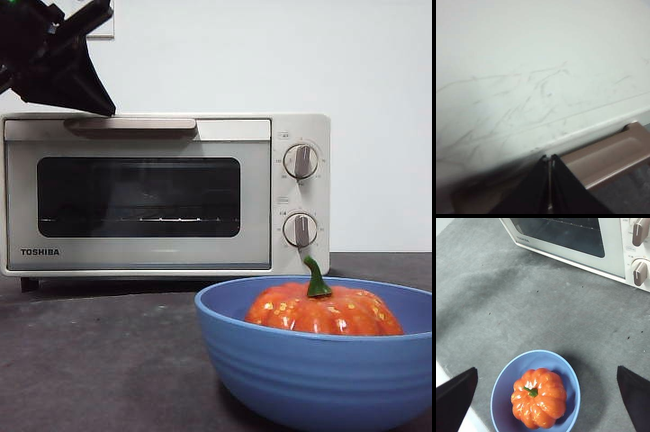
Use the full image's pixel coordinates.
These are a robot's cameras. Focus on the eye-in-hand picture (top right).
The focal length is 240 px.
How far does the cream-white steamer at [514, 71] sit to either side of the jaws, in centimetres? 2.5 left
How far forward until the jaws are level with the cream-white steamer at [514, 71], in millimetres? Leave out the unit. 54
